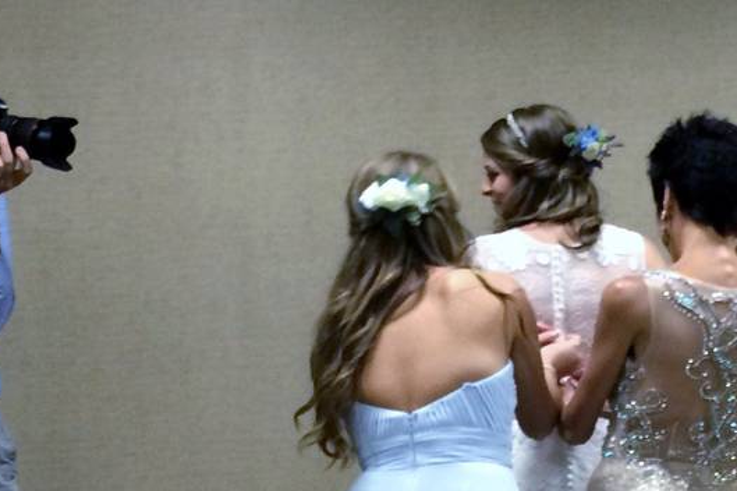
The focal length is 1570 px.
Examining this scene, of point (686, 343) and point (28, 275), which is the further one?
point (28, 275)

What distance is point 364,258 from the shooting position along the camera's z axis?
2.85 meters

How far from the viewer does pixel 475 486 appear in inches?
109

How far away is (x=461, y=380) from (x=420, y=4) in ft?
5.22

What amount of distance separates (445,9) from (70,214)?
111cm

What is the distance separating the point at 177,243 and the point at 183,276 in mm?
85

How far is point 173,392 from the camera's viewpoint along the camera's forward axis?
3922 millimetres

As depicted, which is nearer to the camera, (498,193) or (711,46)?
(498,193)

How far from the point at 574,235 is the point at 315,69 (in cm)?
101

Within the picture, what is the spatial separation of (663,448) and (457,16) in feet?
5.29

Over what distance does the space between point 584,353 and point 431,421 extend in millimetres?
614

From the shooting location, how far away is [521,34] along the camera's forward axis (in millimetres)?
4193

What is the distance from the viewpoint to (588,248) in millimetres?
3317

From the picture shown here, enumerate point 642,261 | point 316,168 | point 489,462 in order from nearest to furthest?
1. point 489,462
2. point 642,261
3. point 316,168

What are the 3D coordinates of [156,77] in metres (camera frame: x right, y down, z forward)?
(-0.53, -0.42, 3.92)

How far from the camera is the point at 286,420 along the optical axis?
158 inches

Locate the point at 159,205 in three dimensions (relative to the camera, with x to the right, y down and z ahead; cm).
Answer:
(-52, -10, 391)

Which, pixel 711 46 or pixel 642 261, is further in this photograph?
pixel 711 46

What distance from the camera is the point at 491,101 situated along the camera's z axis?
416cm

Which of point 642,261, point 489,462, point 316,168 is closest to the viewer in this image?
point 489,462

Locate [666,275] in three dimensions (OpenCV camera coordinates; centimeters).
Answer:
(55, 6, 289)

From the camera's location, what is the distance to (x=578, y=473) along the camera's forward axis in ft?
10.8

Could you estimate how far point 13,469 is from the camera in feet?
10.7
